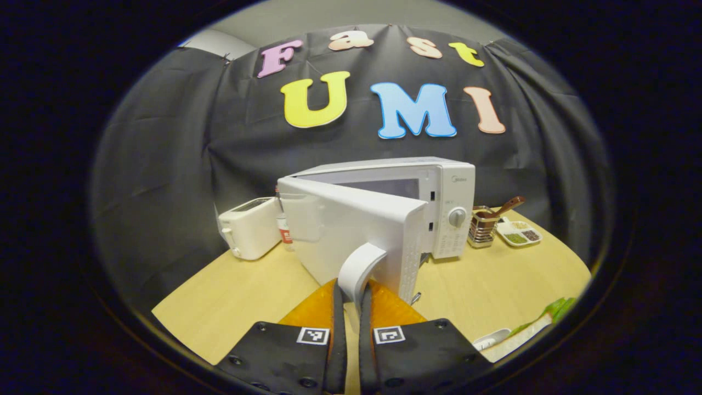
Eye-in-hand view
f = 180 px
Prompt: Tell me how far into the scene the microwave near (439,192) sits, measured from the camera. Use a full sentence.
Response: The distance from the camera to the microwave near (439,192) is 0.335m.

Prompt: How long would a straight line from point (339,286) to the microwave near (439,192) be? Use a full sentence.
Response: Measured in 3D, the distance from point (339,286) to the microwave near (439,192) is 0.303m.

Prompt: How far into the scene is point (213,201), counting from the camera? Use a full sentence.
Response: Looking through the camera, point (213,201) is about 0.763m away.

Prompt: How far off is point (213,201) from point (333,112)? Use a full sentence.
Response: The distance of point (333,112) from point (213,201) is about 0.829m.

Prompt: Please tell me the depth of point (481,157) as seen from the camera. Use a full sentence.
Response: Along the camera's viewing axis, point (481,157) is 0.639m out.

